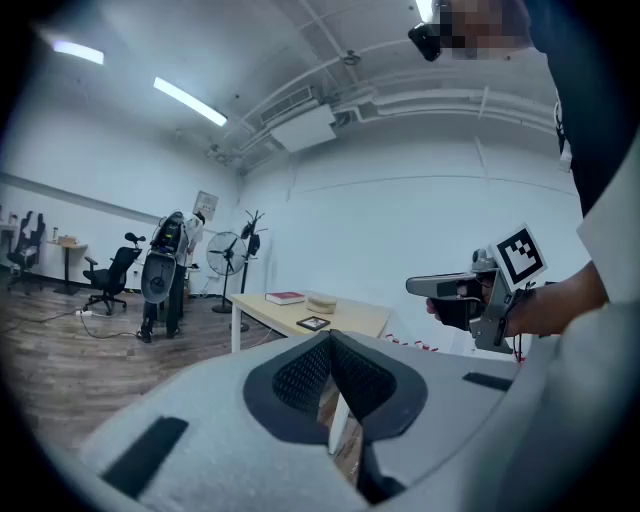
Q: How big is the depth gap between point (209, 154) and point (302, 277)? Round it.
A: About 37 centimeters.
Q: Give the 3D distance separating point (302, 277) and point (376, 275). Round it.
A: Just about 92 centimeters.
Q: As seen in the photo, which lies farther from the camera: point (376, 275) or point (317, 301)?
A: The more distant is point (376, 275).
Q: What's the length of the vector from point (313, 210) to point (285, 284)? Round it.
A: Best guess: 108 centimeters.
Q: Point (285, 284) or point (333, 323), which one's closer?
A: Point (333, 323), by the look of it.
